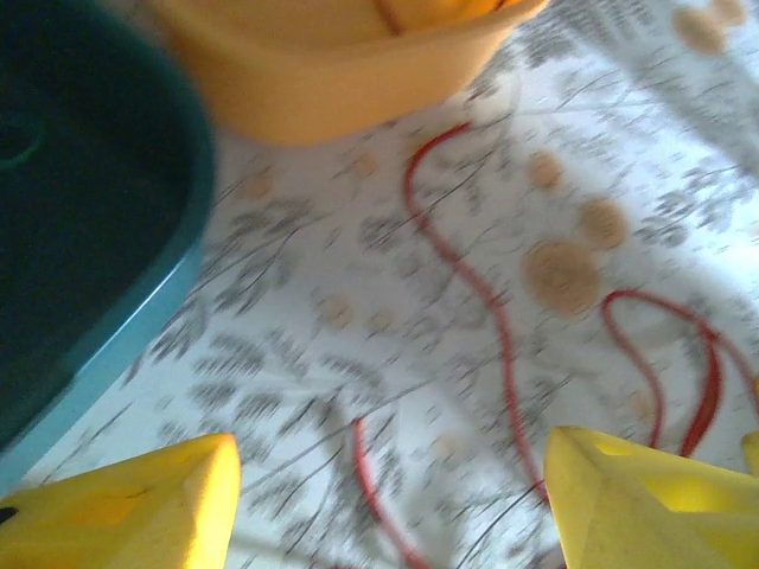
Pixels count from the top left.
[INFO] the orange bin seen at (291,71) side relative to gripper (left/right): left
[INFO] the teal plastic tub seen at (107,151) side relative to gripper (left/right): left
[INFO] Image up/down needed from the gripper's centerline for the orange bin seen at (291,71): up
[INFO] the orange bin seen at (291,71) distance to camera: 137 millimetres
[INFO] forward distance from fingertips along the approach axis to the teal plastic tub seen at (107,151): 102 millimetres
